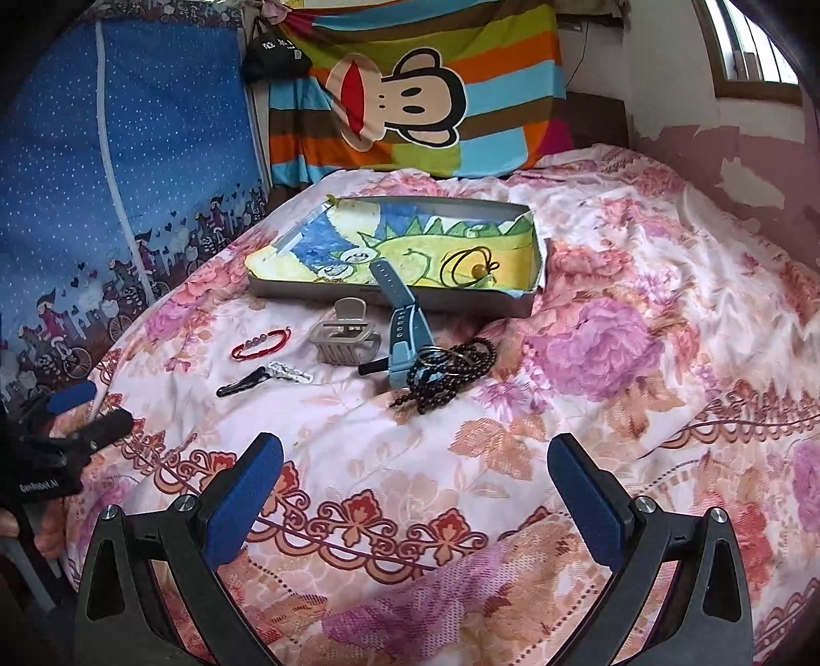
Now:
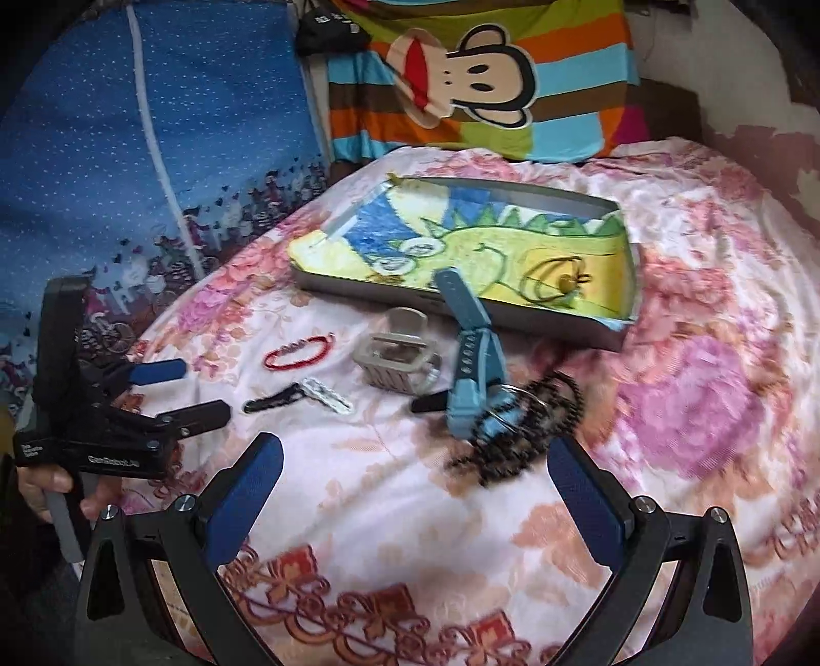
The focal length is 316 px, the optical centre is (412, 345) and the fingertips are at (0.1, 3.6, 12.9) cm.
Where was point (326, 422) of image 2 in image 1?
[292, 387]
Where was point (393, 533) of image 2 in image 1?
[355, 453]
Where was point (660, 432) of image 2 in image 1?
[565, 368]
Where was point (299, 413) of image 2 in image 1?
[268, 388]
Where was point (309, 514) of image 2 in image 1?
[287, 451]
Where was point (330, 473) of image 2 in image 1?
[300, 423]
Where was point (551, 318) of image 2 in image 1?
[466, 296]
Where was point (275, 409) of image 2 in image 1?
[245, 390]
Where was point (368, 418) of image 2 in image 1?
[325, 382]
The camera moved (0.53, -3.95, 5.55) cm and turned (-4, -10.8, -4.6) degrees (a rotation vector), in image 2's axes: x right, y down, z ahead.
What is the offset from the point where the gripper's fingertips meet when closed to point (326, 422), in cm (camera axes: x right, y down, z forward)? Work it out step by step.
Match in image 1: (292, 387)
Lens distortion: small
Corrected for the turn = (292, 387) rotated by (4, 10.8, 4.6) degrees = (355, 356)
Disparity in y = 356 − 422 = -66 px
Pixels from centre = 356 − 345 = 11 px
Depth = (focal length × move down − pixels from centre × move ahead) ÷ disparity = (316 × (-3.95) − 11 × 5.55) ÷ (-66) = (-1248.2 − 61.05) ÷ (-66) = -1309.25 ÷ (-66) = 19.8 cm
Right of the camera ≈ -5.6 cm
Down from the camera ≈ 5.1 cm
Offset = (right, down, depth) − fingertips = (-5.6, 5.1, 19.8) − (0.1, 3.6, 12.9) = (-5.7, 1.5, 6.9) cm
Between the fingers? no
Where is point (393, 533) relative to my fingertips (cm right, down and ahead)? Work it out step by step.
Match in image 1: (355, 453)
Lens distortion: too large to triangulate
Depth ≈ 12.9 cm
Right of the camera ≈ -0.9 cm
Down from the camera ≈ 8.8 cm
Offset = (right, down, depth) − fingertips = (-0.9, 8.8, 12.9) − (0.1, 3.6, 12.9) = (-1.0, 5.2, 0.0) cm
Between the fingers? no
